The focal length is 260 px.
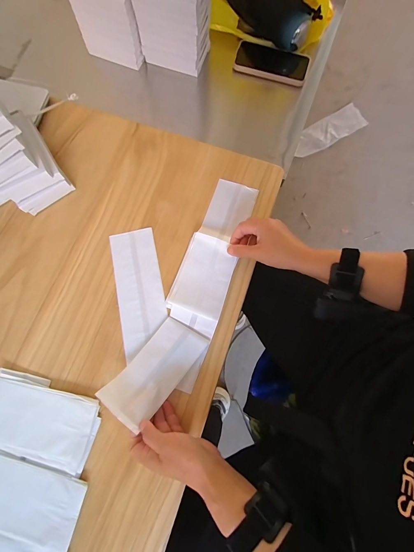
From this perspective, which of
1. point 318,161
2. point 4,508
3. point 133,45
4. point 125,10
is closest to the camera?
point 4,508

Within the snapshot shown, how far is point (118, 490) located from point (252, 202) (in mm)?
485

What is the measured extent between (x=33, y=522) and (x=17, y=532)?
0.081 ft

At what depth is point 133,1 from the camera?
18.96 inches

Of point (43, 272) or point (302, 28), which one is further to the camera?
point (302, 28)

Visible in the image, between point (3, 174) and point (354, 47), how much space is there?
5.695 ft

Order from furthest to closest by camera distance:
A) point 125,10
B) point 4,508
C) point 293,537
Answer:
point 125,10
point 4,508
point 293,537

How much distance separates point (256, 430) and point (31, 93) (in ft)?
2.406

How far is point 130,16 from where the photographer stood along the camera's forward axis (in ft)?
1.633

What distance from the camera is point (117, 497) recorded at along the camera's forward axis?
358 mm

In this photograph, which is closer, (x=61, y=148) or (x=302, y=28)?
(x=61, y=148)

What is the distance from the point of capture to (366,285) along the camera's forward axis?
32.0cm

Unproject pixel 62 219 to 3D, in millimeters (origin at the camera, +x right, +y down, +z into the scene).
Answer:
(-255, -99, 457)

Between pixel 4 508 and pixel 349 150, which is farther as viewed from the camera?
pixel 349 150

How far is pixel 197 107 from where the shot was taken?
0.610m

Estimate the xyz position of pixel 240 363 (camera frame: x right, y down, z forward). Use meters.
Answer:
(0.114, 0.302, 0.894)

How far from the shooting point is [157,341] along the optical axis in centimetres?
39.0

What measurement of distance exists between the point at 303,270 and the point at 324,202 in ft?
2.721

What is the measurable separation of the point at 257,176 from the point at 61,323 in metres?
0.420

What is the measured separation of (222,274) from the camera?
1.377 feet

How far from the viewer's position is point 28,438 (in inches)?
14.55

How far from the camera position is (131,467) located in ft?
1.194

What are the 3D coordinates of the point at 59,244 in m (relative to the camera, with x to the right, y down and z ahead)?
(-0.255, -0.054, 0.448)
